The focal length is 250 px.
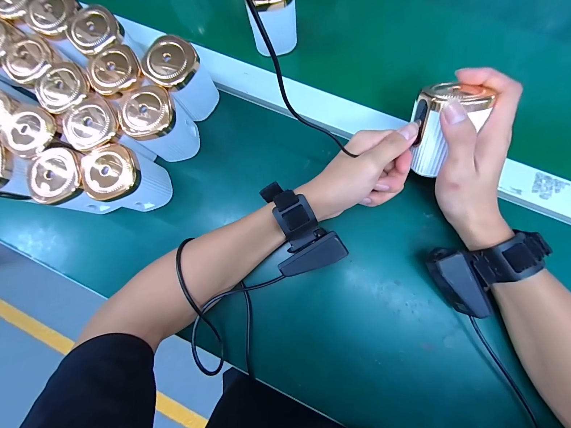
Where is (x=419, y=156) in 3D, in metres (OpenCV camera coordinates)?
(0.132, -0.056, 0.243)

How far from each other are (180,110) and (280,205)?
0.535ft

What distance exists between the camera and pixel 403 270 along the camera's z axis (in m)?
0.281

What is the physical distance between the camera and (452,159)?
207mm

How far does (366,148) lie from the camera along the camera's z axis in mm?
230

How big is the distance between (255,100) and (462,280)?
0.307 meters

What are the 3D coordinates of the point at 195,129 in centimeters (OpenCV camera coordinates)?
(-11.3, -10.6, 31.0)

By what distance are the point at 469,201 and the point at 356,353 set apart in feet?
0.636

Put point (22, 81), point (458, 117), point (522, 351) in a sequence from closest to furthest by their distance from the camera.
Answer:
1. point (458, 117)
2. point (522, 351)
3. point (22, 81)

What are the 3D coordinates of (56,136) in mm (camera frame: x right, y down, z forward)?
(-241, -82, 260)

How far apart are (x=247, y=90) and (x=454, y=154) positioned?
248 millimetres

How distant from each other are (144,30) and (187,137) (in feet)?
0.582

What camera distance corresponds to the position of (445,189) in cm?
22.3

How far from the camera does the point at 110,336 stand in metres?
0.207

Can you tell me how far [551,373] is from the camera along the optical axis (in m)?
0.224

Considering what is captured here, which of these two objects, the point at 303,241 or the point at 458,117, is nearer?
the point at 458,117

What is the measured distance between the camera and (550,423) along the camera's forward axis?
241mm

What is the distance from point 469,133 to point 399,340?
215 millimetres

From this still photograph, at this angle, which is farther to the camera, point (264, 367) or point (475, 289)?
point (264, 367)

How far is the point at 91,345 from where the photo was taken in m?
0.199

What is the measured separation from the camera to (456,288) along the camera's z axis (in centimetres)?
23.7

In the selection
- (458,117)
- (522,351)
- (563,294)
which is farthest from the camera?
(522,351)
